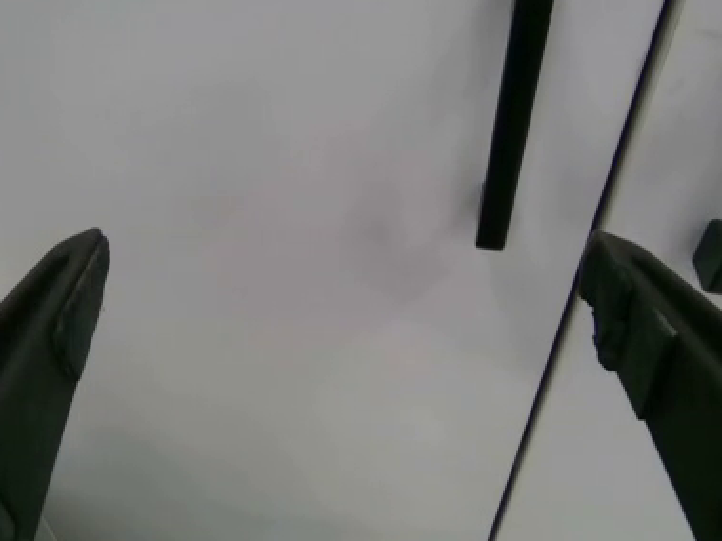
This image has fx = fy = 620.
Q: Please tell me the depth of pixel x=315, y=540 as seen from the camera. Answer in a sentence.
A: The distance between the lens and pixel x=315, y=540 is 42 cm.
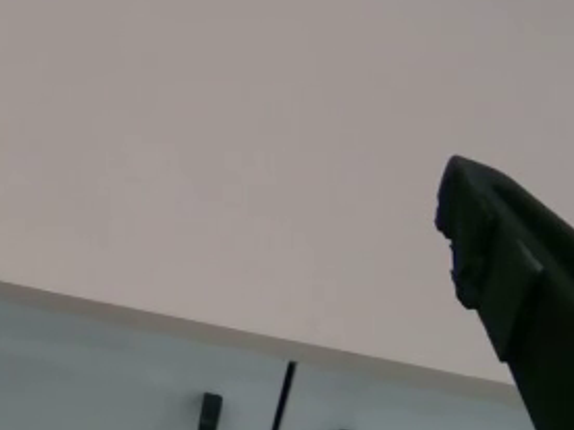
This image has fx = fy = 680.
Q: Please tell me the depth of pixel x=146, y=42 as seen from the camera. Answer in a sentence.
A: The distance between the lens and pixel x=146, y=42 is 44 cm.
